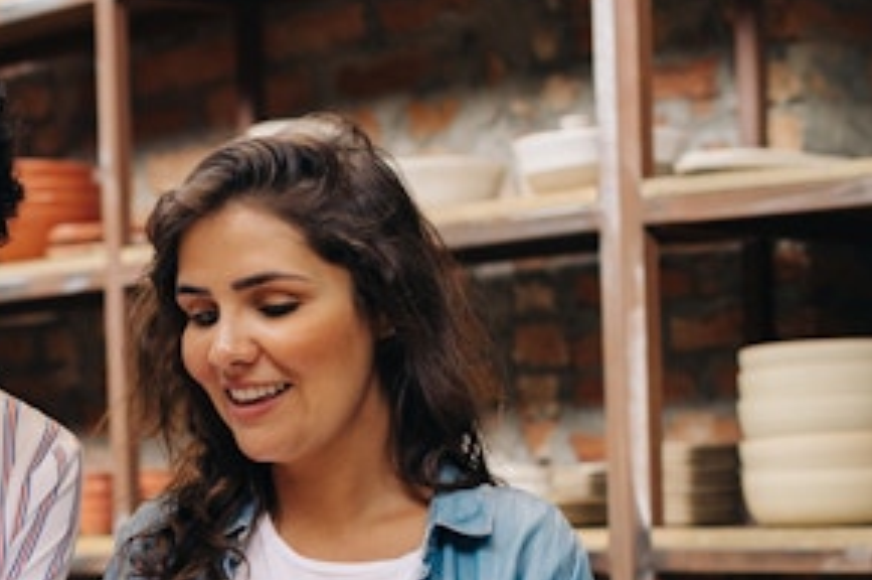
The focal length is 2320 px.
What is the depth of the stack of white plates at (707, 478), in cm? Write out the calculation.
Edges: (702, 441), (702, 526)
Real span ≈ 11.2 cm
Span in pixels = 526 - 441 = 85 px
Distance = focal length · real span / span in pixels = 2320 · 11.2 / 85 = 305.7 cm
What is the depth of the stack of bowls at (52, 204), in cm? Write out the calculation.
Edges: (0, 260), (93, 168)
Real span ≈ 22.2 cm
Span in pixels = √((93 - 0)² + (260 - 168)²) = 131 px
Distance = focal length · real span / span in pixels = 2320 · 22.2 / 131 = 393.2 cm
